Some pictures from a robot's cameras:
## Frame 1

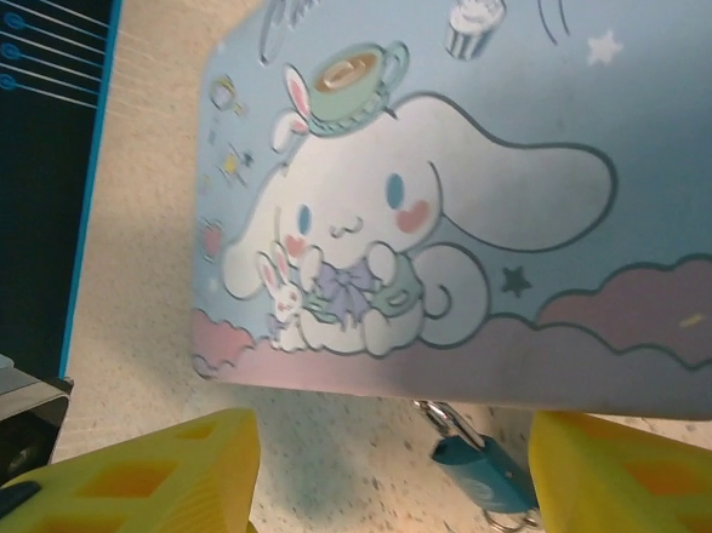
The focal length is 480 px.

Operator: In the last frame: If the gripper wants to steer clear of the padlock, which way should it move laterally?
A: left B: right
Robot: A: left
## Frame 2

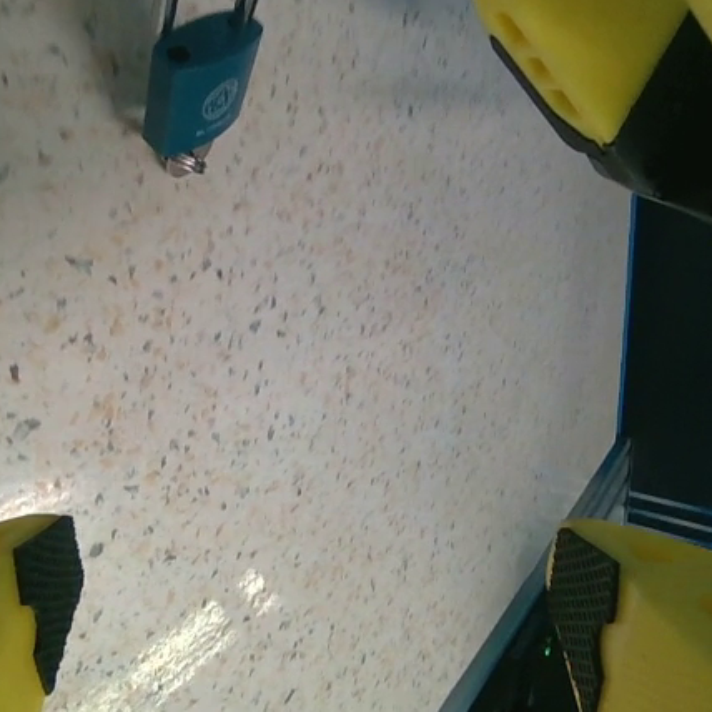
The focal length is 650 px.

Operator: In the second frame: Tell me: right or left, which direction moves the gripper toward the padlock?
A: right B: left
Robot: B: left
